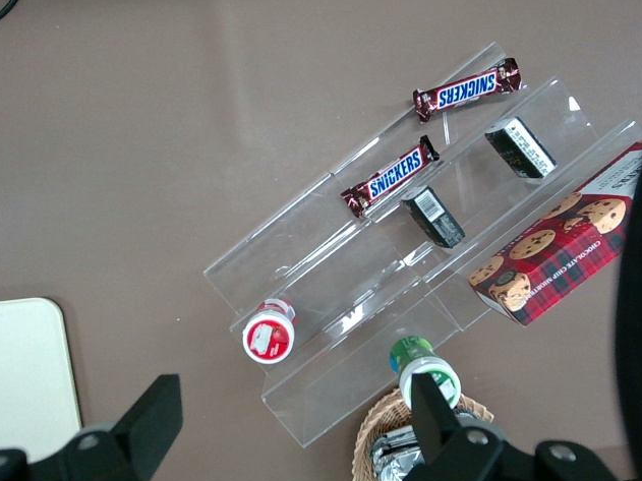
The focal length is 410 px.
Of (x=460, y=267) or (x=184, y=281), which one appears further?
(x=184, y=281)

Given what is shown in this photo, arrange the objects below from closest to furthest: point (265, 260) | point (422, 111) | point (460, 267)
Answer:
point (460, 267) < point (422, 111) < point (265, 260)

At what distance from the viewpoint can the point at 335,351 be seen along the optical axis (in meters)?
0.511

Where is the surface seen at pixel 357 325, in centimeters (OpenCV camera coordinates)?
(4.7, 10.9, 51.4)

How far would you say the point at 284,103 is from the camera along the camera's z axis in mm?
573

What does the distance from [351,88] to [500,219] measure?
275 mm

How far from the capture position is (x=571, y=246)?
36.3 cm

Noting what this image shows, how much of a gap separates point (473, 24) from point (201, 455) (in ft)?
2.446

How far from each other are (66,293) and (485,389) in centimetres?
63.7

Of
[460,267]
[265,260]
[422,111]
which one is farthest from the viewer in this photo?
[265,260]

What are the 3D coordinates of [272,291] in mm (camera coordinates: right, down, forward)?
(-71, 75, 593)

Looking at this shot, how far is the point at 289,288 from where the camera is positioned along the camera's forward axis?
590 mm

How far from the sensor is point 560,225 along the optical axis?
39.2 centimetres

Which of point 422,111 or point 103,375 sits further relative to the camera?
point 103,375

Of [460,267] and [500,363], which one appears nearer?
[460,267]

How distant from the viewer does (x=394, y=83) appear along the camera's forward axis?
571 millimetres

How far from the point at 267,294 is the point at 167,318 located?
0.152 m

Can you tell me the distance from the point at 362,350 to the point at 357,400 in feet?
0.228

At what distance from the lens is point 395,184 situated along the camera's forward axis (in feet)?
1.649

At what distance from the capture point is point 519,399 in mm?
618

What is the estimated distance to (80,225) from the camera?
585 millimetres

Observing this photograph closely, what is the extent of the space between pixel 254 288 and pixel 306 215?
13.2cm

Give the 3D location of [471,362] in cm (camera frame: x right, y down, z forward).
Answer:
(22.7, 18.5, 61.0)
